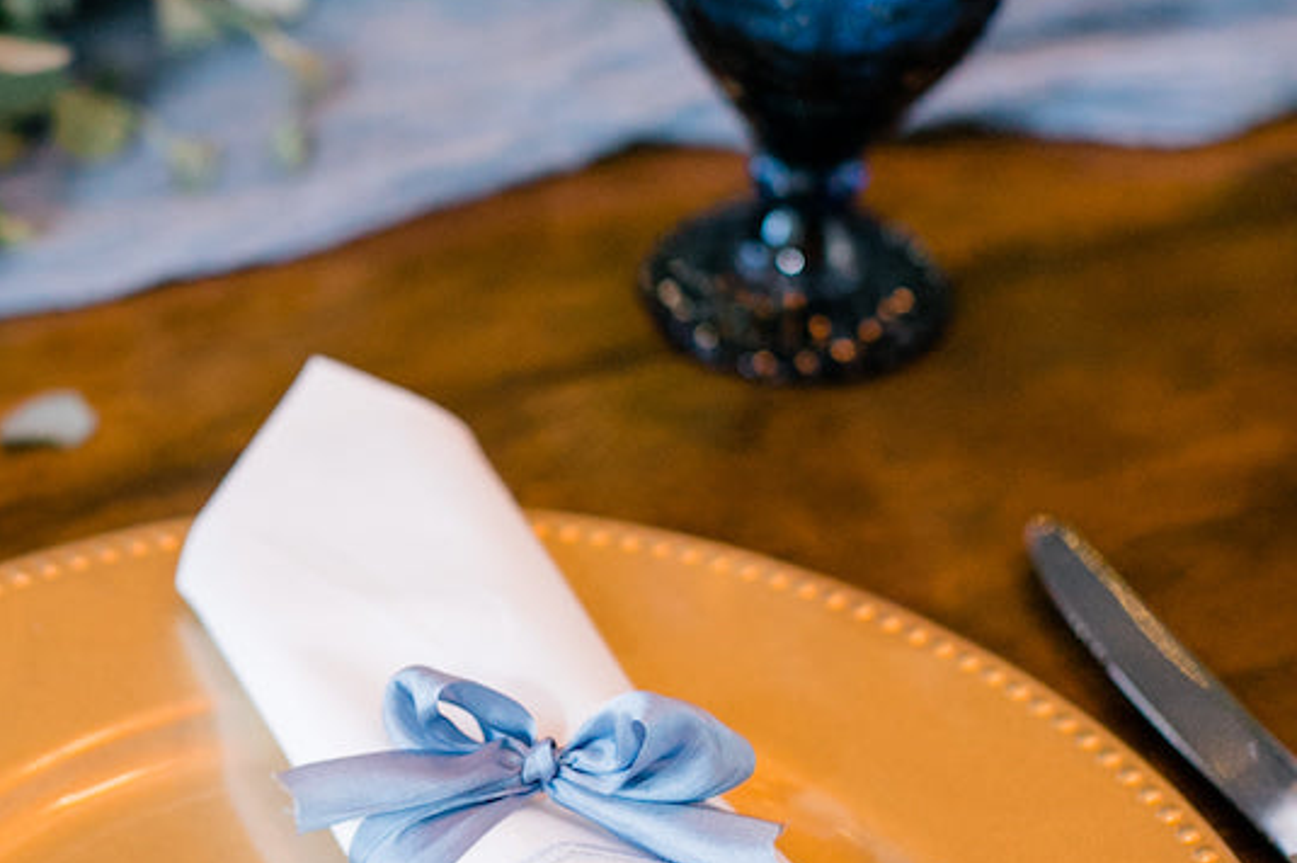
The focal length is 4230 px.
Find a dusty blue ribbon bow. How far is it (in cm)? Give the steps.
Position in the image: (510, 764)
Edge pixels: (284, 781), (772, 823)
Size in the image = sqrt((772 - 284)**2 + (823 - 781)**2) = 490 px
True size ~ 7.9 cm
Distance = focal length * true size / size in the image = 4230 * 7.9 / 490 = 68.2 cm
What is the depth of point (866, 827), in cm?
71.3
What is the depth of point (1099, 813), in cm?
71.1
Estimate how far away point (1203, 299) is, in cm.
89.1
